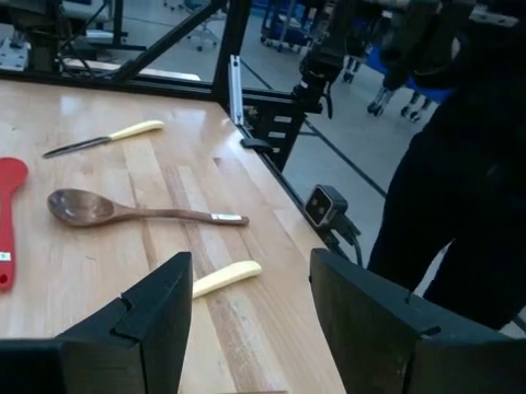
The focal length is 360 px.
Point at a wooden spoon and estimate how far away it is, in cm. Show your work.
Pixel: (82, 208)
Endpoints: (48, 205), (245, 224)
Apparent size = √((245 − 48)² + (224 − 205)²) = 198 px
Physical size ≈ 22.7 cm
Distance from the camera = focal length × physical size ÷ apparent size = 360 × 22.7 ÷ 198 = 41.3 cm
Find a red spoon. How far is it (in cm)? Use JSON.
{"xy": [7, 170], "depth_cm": 41.3}
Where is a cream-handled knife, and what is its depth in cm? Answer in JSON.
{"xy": [242, 269], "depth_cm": 36.4}
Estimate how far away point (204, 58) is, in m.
3.79
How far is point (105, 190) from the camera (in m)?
0.44
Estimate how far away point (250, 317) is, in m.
0.34
